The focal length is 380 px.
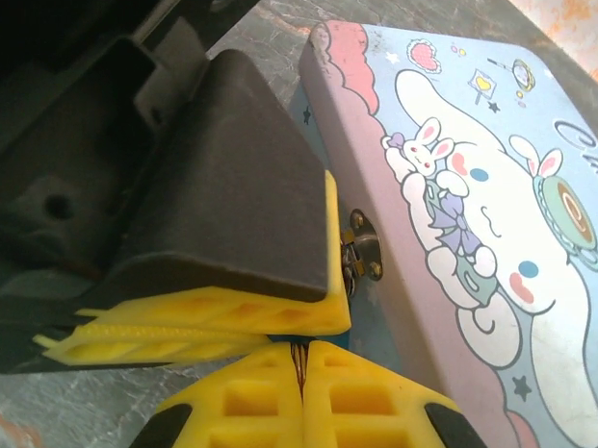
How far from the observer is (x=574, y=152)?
15.2 cm

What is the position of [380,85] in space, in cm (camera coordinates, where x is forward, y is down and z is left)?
(13.2, -5.0, -2.9)

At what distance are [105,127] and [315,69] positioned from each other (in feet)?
0.306

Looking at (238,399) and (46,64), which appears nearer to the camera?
(46,64)

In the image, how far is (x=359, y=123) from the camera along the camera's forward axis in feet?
0.395

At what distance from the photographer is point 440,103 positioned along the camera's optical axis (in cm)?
13.8

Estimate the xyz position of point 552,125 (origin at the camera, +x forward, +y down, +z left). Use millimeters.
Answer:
(156, -42, -108)

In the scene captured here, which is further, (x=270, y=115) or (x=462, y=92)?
(x=462, y=92)

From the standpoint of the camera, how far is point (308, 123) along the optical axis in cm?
13.9

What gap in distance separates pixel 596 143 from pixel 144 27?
0.608 feet

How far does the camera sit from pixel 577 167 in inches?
5.82

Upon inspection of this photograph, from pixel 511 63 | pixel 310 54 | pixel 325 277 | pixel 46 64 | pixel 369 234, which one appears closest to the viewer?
pixel 46 64

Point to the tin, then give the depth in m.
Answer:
(476,186), 0.124 m

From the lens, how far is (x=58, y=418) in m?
0.123

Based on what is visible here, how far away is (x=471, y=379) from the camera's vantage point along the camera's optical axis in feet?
0.301

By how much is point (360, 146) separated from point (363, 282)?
0.042 metres

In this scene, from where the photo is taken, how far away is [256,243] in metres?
0.055

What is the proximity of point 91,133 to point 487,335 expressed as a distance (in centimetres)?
10.1
